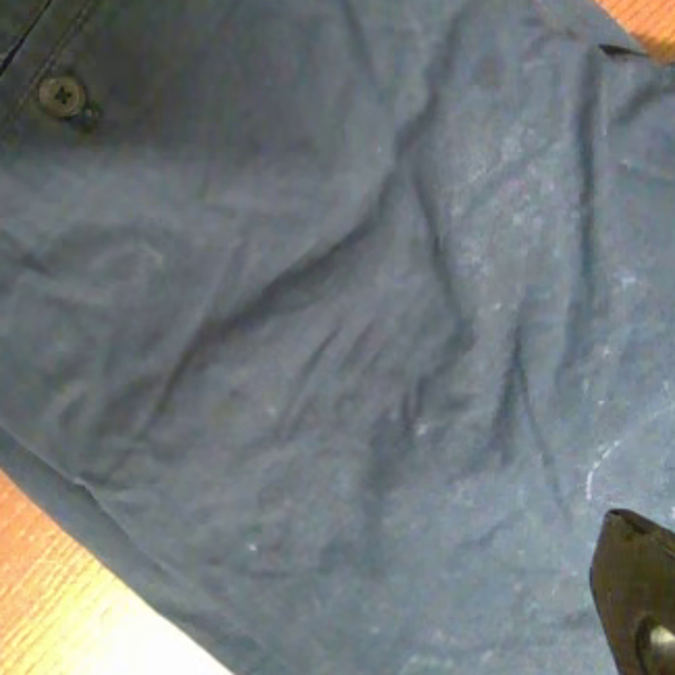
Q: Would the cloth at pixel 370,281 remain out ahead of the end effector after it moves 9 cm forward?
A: yep
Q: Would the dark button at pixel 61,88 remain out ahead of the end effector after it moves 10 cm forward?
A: yep
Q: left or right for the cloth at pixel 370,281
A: right
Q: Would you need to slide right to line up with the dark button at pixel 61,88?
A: nope
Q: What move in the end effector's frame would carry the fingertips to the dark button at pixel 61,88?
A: left 6.9 cm; up 4.8 cm; forward 17.4 cm
